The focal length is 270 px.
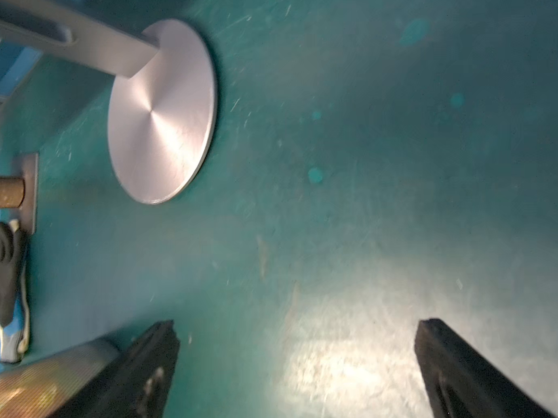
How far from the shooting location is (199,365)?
11.84 inches

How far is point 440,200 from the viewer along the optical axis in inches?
6.83

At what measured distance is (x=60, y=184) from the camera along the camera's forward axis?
484 millimetres

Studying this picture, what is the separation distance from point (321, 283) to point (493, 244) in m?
0.12

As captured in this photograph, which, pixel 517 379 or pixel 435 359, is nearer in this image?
pixel 435 359

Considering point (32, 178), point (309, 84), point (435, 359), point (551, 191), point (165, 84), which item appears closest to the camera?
point (435, 359)

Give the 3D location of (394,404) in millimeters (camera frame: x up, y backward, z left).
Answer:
(-125, -195, -81)

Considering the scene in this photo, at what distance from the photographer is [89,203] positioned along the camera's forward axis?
0.43m

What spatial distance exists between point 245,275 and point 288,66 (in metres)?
0.18

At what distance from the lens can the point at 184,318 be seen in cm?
31.2

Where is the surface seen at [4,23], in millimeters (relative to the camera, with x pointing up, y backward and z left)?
(146, -227, 231)

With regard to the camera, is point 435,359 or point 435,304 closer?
point 435,359

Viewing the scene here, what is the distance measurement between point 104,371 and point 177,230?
0.24 m

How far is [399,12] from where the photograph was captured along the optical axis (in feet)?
0.59

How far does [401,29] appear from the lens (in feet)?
0.59

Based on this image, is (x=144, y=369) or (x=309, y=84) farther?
(x=309, y=84)

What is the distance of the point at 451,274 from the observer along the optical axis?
173 mm

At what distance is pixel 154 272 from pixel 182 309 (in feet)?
0.20

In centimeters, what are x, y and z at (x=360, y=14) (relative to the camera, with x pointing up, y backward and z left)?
(14.0, -19.4, -6.3)

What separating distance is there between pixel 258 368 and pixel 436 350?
205mm

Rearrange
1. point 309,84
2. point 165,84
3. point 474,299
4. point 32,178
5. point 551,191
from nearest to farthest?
point 551,191
point 474,299
point 309,84
point 165,84
point 32,178

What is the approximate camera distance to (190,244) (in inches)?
11.95

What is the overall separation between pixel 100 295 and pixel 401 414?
1.329 ft
